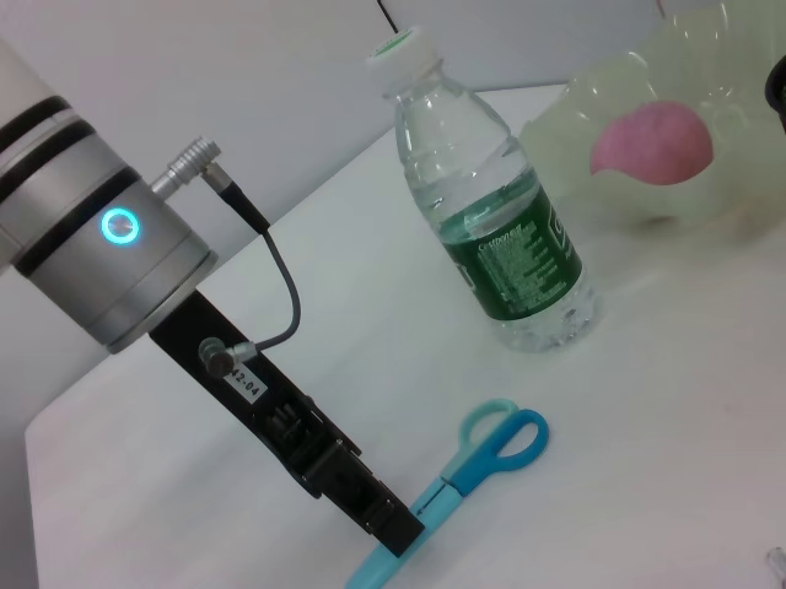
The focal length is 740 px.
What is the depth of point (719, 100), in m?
0.508
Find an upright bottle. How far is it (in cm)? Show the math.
Pixel: (493, 232)
Edge pixels: (393, 37), (562, 345)
Size in pixels = √((562 - 393)² + (345 - 37)²) = 351 px
Actual size ≈ 18.1 cm
Depth = focal length × actual size / size in pixels = 740 × 18.1 / 351 = 38.2 cm
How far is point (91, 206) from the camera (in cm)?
25.9
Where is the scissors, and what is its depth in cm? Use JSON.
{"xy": [474, 469], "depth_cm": 35.5}
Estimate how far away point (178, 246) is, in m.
0.276
